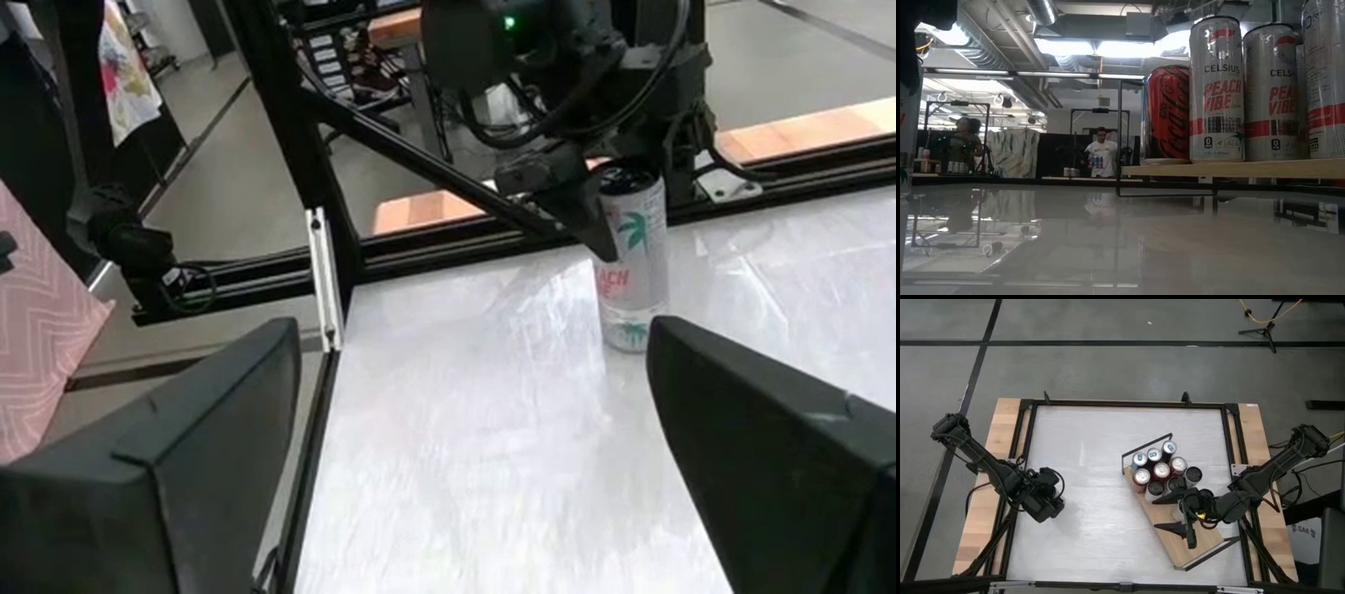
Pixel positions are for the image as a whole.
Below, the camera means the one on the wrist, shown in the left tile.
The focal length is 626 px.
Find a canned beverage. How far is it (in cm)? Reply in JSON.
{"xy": [631, 261], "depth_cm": 47.2}
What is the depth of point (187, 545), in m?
0.064
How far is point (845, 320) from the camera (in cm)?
49.4
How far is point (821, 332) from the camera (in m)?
0.492
